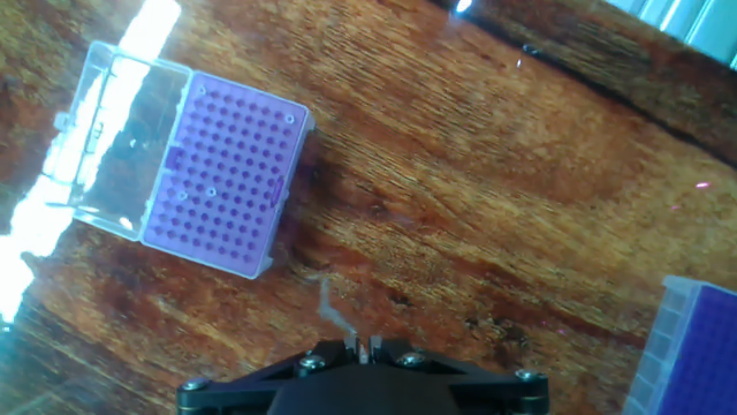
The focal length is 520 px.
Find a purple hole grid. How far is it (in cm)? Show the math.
Location: (221, 191)
Opposite edges: (199, 262), (252, 89)
Apparent size = sqrt((252 - 199)^2 + (262 - 89)^2) = 181 px
Actual size: about 12.2 cm
Depth = focal length * actual size / apparent size = 520 * 12.2 / 181 = 35.0 cm
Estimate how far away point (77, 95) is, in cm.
38.9
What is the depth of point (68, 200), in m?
0.399
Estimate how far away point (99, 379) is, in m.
0.400
